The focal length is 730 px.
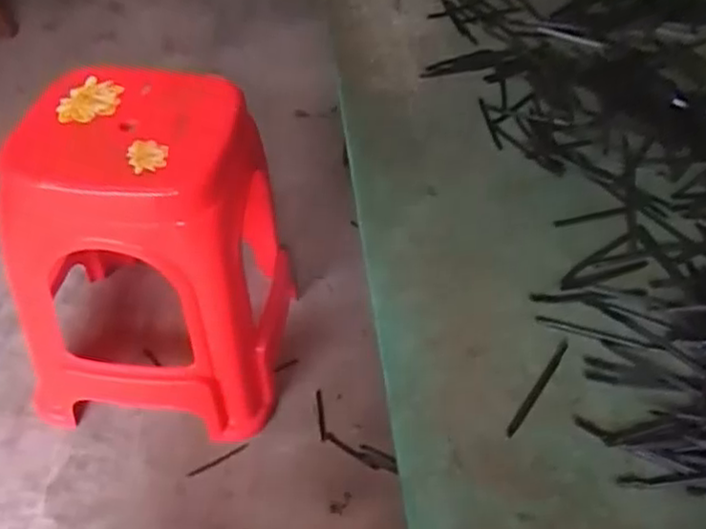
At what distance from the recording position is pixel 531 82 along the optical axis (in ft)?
2.743

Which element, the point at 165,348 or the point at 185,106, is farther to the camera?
the point at 165,348

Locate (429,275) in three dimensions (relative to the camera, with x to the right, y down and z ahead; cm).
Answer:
(6.4, 0.9, 61.1)

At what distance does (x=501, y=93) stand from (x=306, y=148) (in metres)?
0.792

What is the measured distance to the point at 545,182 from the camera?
0.718 m

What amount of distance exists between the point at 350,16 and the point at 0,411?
85.5cm

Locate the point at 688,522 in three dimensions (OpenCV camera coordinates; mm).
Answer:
(220, 169, 476)

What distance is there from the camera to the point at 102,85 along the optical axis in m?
1.067

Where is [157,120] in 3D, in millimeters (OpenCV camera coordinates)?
(-307, -226, 1152)

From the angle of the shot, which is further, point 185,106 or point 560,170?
point 185,106

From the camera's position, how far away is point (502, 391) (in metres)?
0.545

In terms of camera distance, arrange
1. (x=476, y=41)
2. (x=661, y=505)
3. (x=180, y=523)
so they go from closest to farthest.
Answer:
1. (x=661, y=505)
2. (x=476, y=41)
3. (x=180, y=523)

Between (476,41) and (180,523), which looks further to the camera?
(180,523)

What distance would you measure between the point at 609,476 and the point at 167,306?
0.981 meters

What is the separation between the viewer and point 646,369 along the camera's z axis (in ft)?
1.850

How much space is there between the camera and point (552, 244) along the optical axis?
0.651m

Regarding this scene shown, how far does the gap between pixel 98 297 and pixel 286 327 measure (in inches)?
13.88

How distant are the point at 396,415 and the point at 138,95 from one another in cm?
78.4

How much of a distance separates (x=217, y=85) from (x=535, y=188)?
56.5 cm

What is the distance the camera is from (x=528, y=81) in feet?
2.739

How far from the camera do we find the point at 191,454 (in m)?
1.173

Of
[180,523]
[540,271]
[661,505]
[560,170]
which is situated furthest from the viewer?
[180,523]

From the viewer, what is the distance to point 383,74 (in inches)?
32.39
